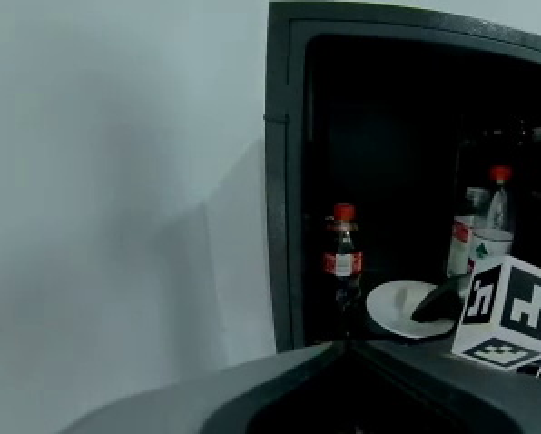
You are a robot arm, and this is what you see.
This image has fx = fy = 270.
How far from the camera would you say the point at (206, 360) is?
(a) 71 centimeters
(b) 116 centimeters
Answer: (a) 71 centimeters
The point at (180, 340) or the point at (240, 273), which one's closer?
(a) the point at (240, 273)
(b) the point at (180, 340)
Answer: (b) the point at (180, 340)
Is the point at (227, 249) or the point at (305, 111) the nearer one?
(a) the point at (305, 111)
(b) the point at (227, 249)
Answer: (a) the point at (305, 111)
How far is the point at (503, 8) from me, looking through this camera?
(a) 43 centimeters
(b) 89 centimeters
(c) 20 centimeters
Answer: (a) 43 centimeters
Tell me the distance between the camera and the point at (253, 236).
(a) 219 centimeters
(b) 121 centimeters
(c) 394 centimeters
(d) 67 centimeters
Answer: (d) 67 centimeters
